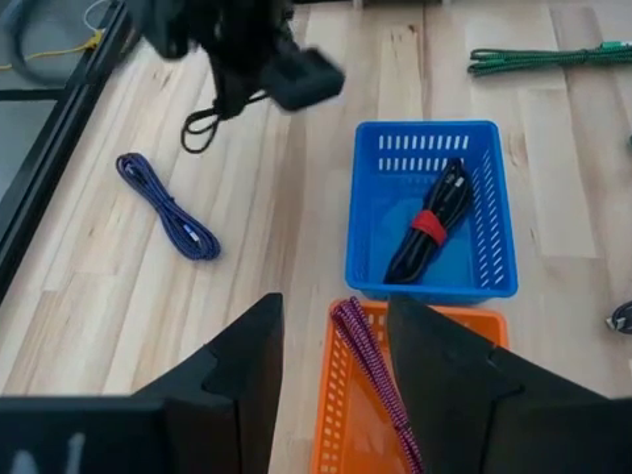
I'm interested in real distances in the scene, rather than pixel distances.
The distance of point (444, 57) from point (482, 58) is about 4.2 cm.
Point (472, 52) sits 45.9 cm from the camera.
The distance separating point (472, 52) and point (431, 344) is roughly 46.1 cm.
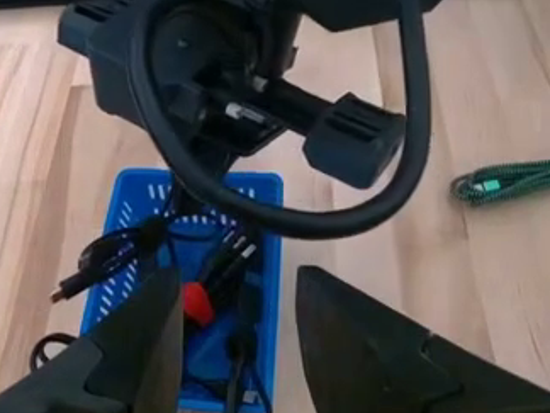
The distance of point (367, 322) from point (219, 379) is about 28.4 cm.
Point (340, 412) sits 8.5 cm from the camera.
The distance separating point (262, 191) and point (0, 99) is roughly 28.5 cm.
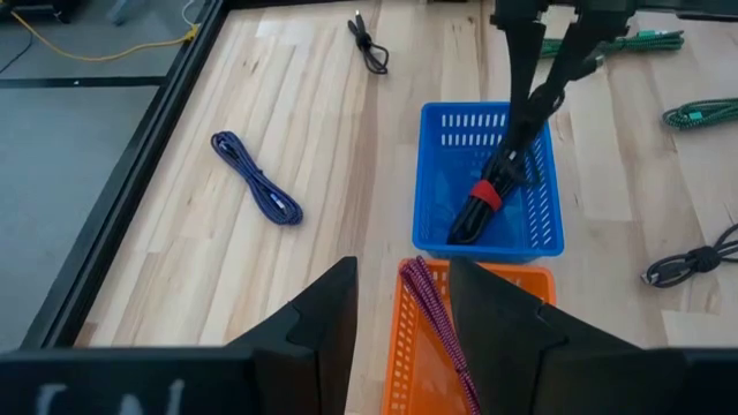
The distance of point (714, 170) from point (638, 156) is about 6.3 cm.
Point (714, 170) sits 34.8 cm from the camera.
The distance separating point (462, 234) and point (439, 255) is roughly 4.2 cm.
